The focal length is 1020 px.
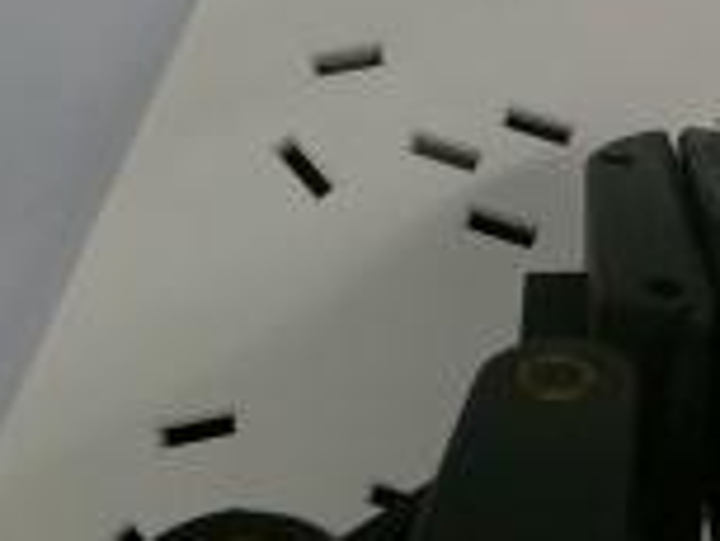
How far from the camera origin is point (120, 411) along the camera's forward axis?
11.7cm

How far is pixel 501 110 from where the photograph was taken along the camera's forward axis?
0.382 feet

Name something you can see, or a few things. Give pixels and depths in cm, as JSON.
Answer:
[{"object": "power strip", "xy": [552, 49], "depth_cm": 11.7}]

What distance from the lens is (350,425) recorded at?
0.113m

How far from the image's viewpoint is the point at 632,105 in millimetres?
114

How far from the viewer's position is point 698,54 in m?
0.114

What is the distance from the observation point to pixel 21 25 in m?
0.157

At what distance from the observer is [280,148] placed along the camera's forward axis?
0.120 m

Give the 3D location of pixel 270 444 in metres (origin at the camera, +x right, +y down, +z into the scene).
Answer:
(-0.009, 0.018, 0.114)

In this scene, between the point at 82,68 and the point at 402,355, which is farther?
the point at 82,68

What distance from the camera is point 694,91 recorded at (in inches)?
4.45

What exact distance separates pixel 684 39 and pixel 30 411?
0.083 m

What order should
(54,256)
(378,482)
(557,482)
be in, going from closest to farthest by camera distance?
(557,482)
(378,482)
(54,256)

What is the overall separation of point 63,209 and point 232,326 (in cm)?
4.4

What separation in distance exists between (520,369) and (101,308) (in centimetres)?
6.0

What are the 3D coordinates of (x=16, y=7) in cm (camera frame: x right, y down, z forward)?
(-4.7, -3.8, 15.7)

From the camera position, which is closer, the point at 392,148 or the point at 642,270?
the point at 642,270
